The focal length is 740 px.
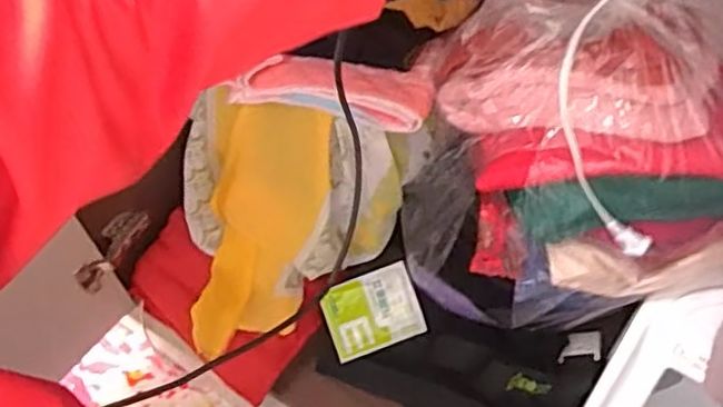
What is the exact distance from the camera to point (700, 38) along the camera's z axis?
0.655m

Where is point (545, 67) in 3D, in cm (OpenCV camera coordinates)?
(16.7, -12.3, 67.5)

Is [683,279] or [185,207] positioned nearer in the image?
[683,279]

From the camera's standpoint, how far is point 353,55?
76.9 centimetres

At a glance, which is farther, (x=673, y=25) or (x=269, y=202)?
(x=269, y=202)

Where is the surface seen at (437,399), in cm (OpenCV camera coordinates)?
(8.7, 22.5, 85.2)

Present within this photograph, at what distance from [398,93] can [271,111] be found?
18.8 centimetres

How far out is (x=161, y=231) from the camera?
0.946 metres

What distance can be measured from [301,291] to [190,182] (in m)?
0.194

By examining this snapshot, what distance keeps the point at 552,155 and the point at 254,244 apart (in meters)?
0.384

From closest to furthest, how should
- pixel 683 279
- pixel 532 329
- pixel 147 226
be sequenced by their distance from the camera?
pixel 683 279 → pixel 532 329 → pixel 147 226

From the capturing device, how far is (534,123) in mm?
695

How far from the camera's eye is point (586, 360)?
0.848 metres

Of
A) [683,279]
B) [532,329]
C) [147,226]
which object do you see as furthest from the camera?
[147,226]

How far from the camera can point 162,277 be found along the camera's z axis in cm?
91.9

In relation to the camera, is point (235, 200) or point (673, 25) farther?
point (235, 200)

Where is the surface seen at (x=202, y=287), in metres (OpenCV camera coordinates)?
(-0.191, 0.101, 0.895)

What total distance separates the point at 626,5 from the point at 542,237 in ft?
0.752

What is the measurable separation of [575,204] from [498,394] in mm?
239

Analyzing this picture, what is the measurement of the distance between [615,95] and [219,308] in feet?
1.669

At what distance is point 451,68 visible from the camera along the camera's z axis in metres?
0.728

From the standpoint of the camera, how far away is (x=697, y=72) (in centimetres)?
66.0

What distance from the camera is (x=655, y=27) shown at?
0.653 m
